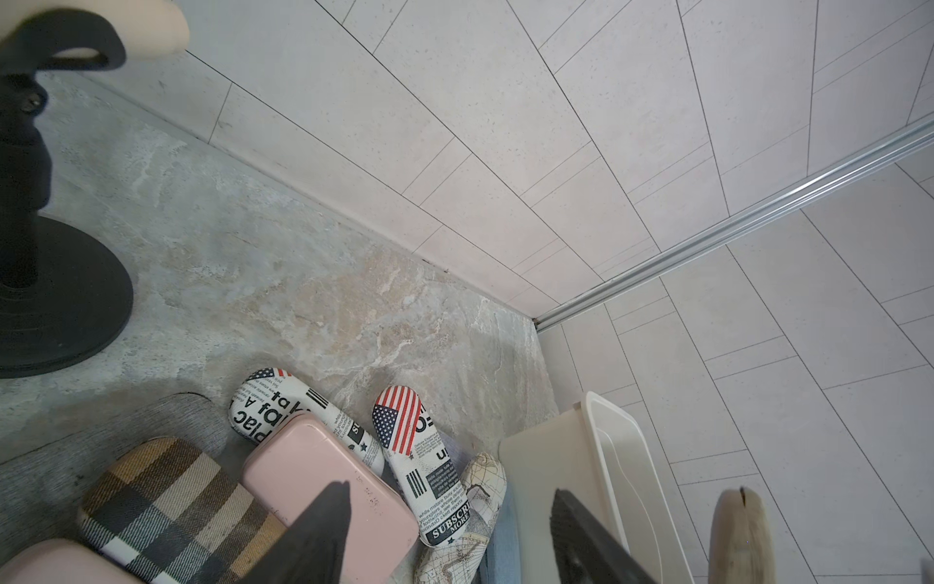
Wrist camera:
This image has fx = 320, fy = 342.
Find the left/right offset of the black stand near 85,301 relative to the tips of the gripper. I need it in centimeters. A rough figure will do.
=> left by 27 cm
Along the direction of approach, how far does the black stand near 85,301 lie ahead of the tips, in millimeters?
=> about 151 mm
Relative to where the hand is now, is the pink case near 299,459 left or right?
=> left
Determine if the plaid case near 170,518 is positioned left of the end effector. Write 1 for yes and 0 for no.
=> 1
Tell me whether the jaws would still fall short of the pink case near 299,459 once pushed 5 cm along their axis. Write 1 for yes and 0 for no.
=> 1
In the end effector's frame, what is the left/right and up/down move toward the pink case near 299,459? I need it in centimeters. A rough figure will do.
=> left by 12 cm and down by 13 cm
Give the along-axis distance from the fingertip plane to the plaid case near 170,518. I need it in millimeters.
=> about 57 mm
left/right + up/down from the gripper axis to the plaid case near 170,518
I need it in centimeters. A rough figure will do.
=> left by 17 cm and down by 10 cm
